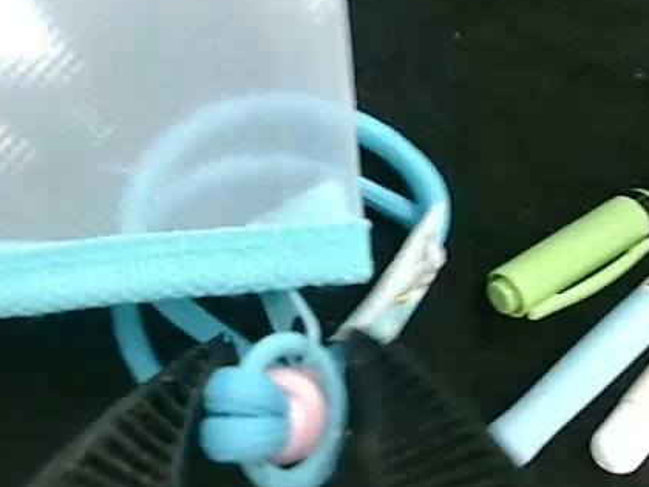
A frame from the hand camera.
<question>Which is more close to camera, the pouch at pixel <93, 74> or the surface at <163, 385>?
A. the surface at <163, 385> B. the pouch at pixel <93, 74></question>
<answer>A</answer>
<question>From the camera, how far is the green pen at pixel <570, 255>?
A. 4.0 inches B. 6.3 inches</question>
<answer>B</answer>
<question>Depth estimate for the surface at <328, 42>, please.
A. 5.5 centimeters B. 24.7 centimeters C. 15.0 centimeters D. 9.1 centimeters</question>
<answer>C</answer>
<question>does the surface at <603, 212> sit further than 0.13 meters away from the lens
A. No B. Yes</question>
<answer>B</answer>
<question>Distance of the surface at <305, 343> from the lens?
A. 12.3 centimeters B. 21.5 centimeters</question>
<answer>A</answer>
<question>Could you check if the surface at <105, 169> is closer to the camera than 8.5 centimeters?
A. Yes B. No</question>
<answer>B</answer>
